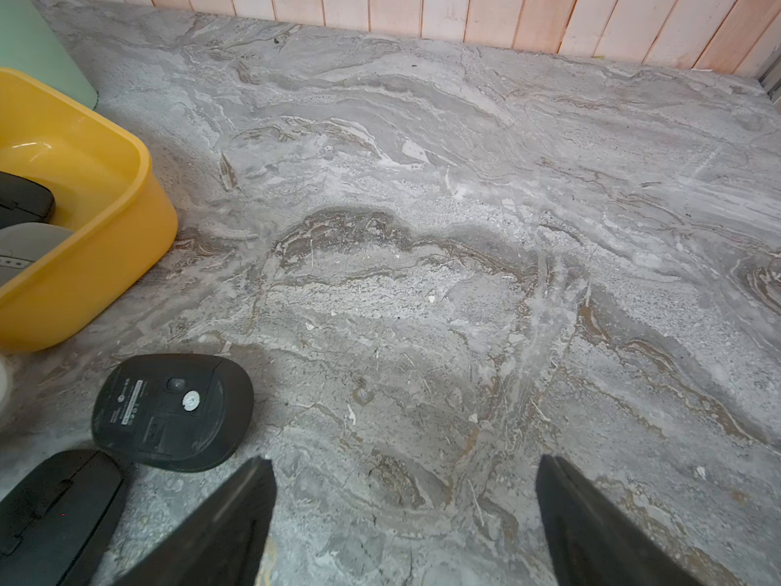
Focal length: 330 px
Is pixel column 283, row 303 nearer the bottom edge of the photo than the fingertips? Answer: no
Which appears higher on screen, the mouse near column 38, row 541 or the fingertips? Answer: the fingertips
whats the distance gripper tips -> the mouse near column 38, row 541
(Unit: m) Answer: 0.210 metres
